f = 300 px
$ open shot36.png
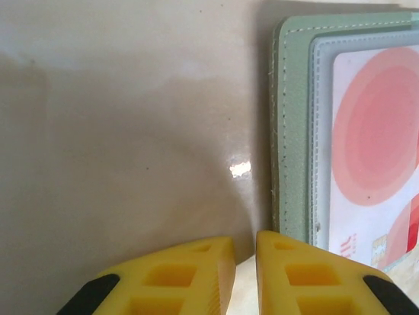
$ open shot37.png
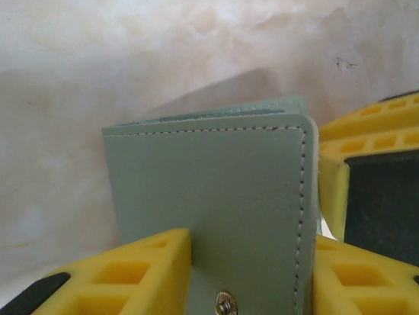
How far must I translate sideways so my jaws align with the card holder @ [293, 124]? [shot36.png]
Right 0.014 metres.

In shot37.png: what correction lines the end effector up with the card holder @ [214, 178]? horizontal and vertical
Left 0.007 metres; up 0.026 metres.

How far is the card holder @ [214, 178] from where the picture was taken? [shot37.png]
0.081 metres.

